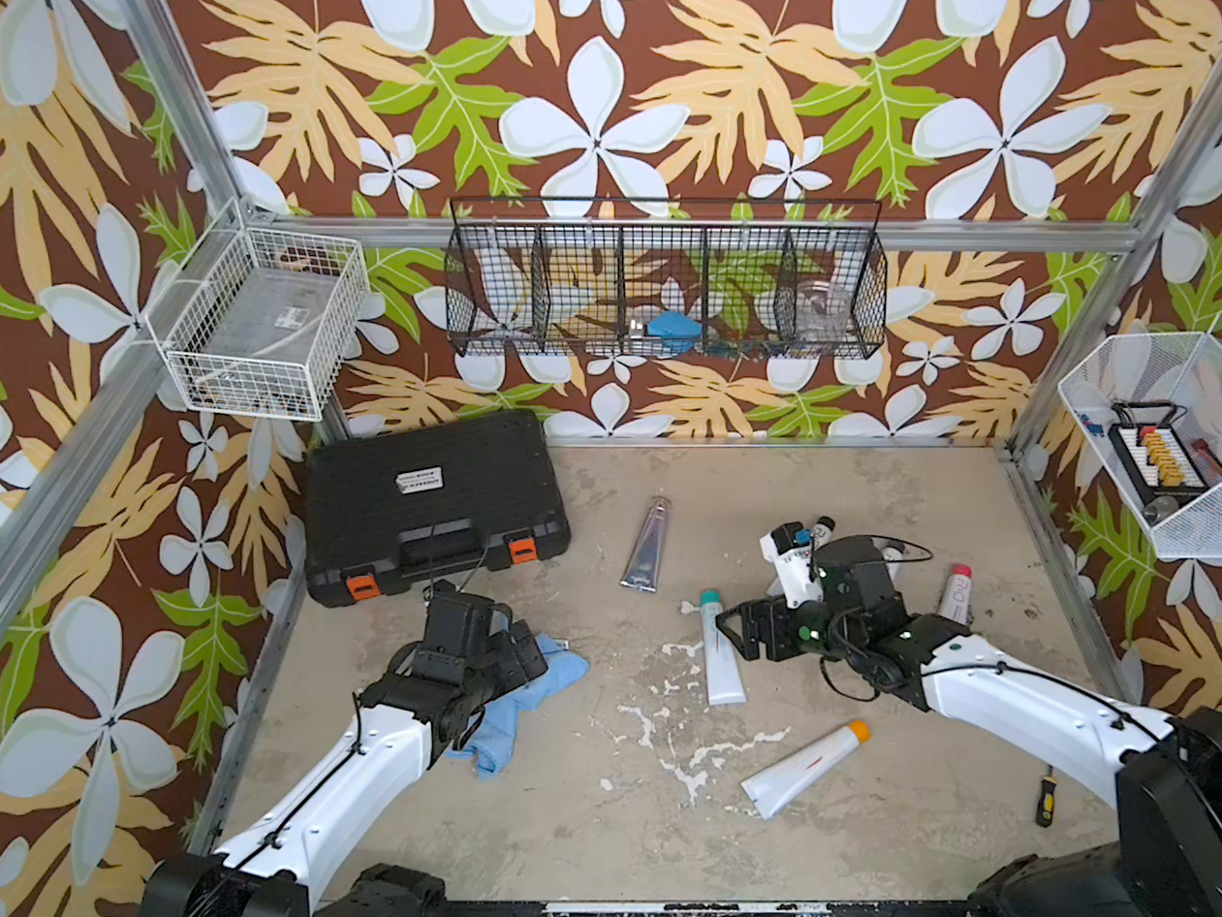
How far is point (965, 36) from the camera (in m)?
0.79
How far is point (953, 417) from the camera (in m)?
1.25
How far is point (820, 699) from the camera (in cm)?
94.1
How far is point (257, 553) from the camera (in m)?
1.01
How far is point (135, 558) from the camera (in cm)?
75.3
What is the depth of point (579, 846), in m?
0.82
